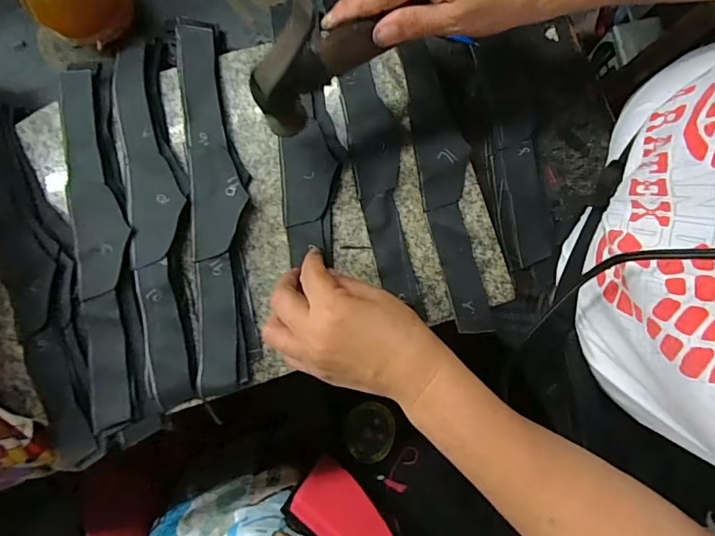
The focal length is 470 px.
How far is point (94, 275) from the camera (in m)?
0.364
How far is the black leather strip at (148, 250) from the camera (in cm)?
37.4
